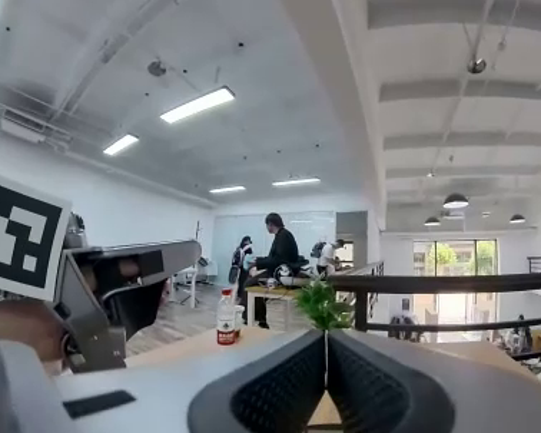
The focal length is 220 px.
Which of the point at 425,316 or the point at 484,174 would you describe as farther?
the point at 425,316

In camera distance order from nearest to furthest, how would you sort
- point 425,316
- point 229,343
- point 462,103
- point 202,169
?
point 229,343 → point 462,103 → point 425,316 → point 202,169

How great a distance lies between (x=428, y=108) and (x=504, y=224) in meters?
5.299

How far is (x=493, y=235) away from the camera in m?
4.588

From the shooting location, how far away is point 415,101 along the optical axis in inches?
114.64

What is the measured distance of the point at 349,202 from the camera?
18.941ft

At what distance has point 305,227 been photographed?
6.255 metres

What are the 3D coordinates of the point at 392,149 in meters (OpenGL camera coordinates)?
(2.706, 1.564, -4.271)

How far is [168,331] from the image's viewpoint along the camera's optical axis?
9.028 ft

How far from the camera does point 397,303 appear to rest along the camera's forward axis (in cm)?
550.1

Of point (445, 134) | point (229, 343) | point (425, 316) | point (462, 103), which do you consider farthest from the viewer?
point (425, 316)

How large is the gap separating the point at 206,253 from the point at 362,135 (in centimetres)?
653.3

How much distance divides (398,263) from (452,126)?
4.328 m

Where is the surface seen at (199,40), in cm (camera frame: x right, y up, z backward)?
(-104.1, 228.0, -247.5)

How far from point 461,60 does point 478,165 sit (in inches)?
143.19

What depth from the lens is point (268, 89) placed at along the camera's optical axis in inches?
132.79

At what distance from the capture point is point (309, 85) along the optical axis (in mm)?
3132

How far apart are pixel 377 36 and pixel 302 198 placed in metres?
4.675

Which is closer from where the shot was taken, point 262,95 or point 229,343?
point 229,343

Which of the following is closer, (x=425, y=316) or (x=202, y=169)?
(x=425, y=316)

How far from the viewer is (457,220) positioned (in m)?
5.194

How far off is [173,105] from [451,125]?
5320mm

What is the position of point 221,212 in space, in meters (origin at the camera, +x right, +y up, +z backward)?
(-1.633, 0.121, -7.287)
